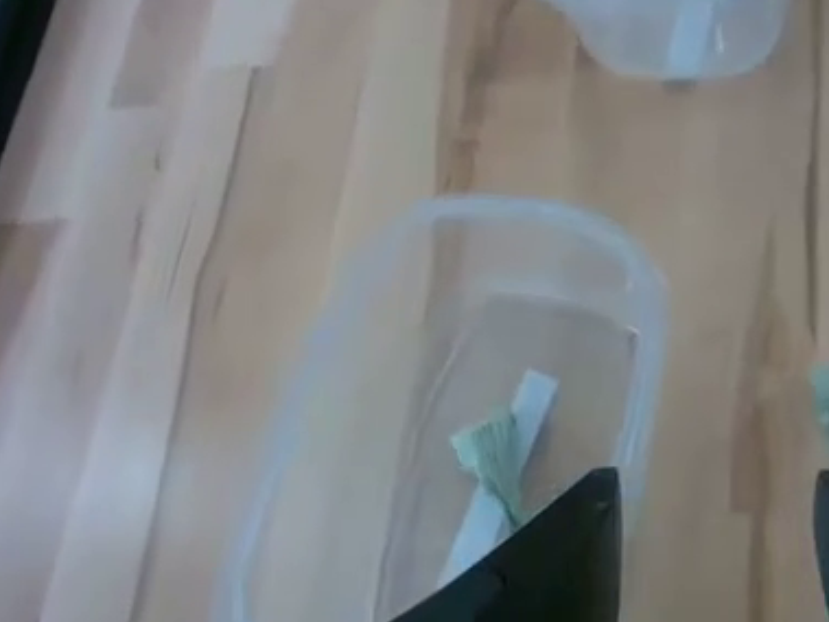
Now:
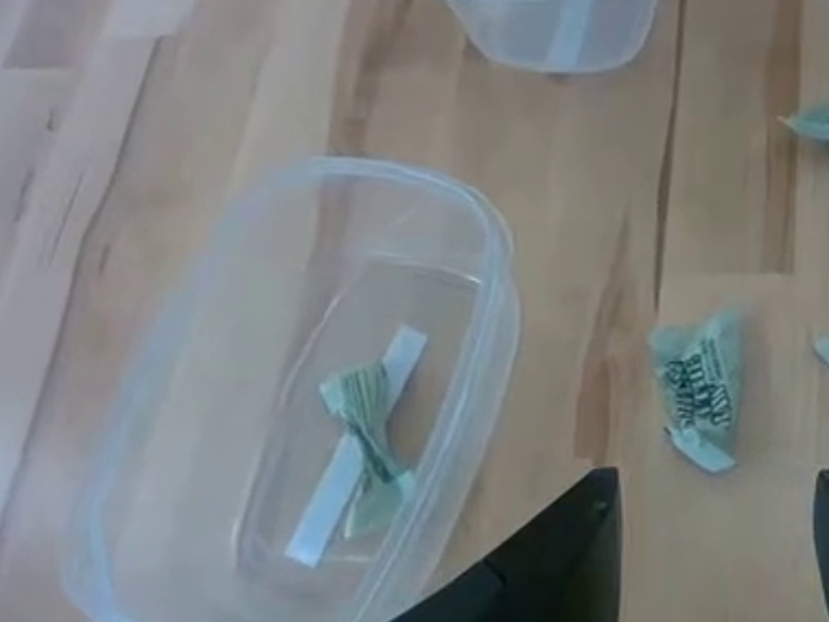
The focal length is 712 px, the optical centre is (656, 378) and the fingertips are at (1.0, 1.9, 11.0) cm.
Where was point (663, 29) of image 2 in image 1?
[795, 22]
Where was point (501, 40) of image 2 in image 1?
[618, 47]
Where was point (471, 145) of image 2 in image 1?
[591, 167]
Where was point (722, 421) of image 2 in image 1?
out of view
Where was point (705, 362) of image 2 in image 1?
out of view
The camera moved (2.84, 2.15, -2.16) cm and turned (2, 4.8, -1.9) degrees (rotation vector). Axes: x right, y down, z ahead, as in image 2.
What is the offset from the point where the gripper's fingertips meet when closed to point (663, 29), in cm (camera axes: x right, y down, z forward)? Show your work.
Same point in image 1: (795, 22)
Lens distortion: small
With the camera's turn undone = (795, 22) rotated by (-2, -4.8, 1.9) degrees = (743, 61)
Parallax in x = 743 - 663 = 80 px
Pixels from centre = 743 - 656 = 87 px
Depth = (focal length * move right - pixels from centre * move ahead) / parallax = (712 * 2.84 - 87 * (-2.16)) / 80 = (2022.08 - (-187.92)) / 80 = 2210 / 80 = 27.6 cm
Right of the camera = (x - centre x) * depth / focal length = (663 - 656) * 27.6 / 712 = 0.3 cm
Down from the camera = (y - centre y) * depth / focal length = (29 - 378) * 27.6 / 712 = -13.5 cm
From the fingertips = (right, down, depth) - fingertips = (0.3, -13.5, 27.6) - (1.0, 1.9, 11.0) = (-0.7, -15.4, 16.6) cm
Between the fingers? no
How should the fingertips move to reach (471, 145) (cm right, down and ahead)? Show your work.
Same point in image 1: (591, 167)
Lens distortion: small
With the camera's turn undone = (591, 167) rotated by (-2, -4.8, 1.9) degrees = (538, 189)
Parallax in x = 538 - 471 = 67 px
Pixels from centre = 538 - 656 = -118 px
Depth = (focal length * move right - pixels from centre * move ahead) / parallax = (712 * 2.84 - (-118) * (-2.16)) / 67 = (2022.08 - 254.88) / 67 = 1767.2 / 67 = 26.4 cm
Right of the camera = (x - centre x) * depth / focal length = (471 - 656) * 26.4 / 712 = -6.9 cm
Down from the camera = (y - centre y) * depth / focal length = (145 - 378) * 26.4 / 712 = -8.6 cm
From the fingertips = (right, down, depth) - fingertips = (-6.9, -8.6, 26.4) - (1.0, 1.9, 11.0) = (-7.9, -10.5, 15.4) cm
Between the fingers? no
